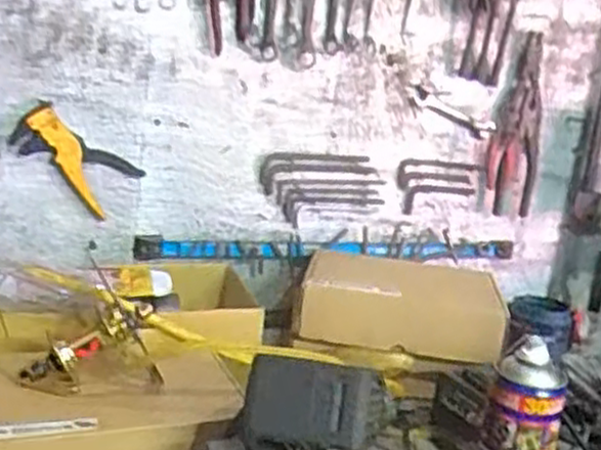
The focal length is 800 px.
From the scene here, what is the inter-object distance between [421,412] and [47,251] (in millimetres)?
558

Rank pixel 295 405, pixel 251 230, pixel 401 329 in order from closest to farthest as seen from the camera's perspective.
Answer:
1. pixel 295 405
2. pixel 401 329
3. pixel 251 230

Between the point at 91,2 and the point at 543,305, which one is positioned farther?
the point at 543,305

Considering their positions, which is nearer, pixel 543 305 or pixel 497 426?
pixel 497 426

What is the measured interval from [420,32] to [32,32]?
1.806 feet

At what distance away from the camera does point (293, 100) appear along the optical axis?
3.870ft

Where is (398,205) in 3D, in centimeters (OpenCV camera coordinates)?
(15.9, -3.2, 129.0)

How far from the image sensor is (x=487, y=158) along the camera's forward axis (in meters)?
1.308

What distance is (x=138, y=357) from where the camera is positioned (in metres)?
0.867

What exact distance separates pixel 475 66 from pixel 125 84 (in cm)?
54.1

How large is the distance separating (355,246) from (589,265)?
515mm

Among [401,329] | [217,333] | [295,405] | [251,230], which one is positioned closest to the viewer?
[295,405]

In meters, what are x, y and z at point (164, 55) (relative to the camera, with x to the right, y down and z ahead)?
(-0.189, -0.236, 1.131)

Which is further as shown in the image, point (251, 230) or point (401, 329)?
point (251, 230)

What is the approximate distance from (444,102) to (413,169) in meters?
0.116

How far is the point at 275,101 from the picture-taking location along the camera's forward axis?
1174mm

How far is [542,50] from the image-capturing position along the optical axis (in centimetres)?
129.7

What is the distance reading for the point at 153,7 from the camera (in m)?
1.095

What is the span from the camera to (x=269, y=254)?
121.6cm

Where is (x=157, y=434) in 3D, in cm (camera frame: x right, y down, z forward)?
(-13.9, 20.4, 78.3)

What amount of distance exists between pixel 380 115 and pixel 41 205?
1.673 feet

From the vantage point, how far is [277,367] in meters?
0.697

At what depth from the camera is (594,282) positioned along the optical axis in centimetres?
149.8
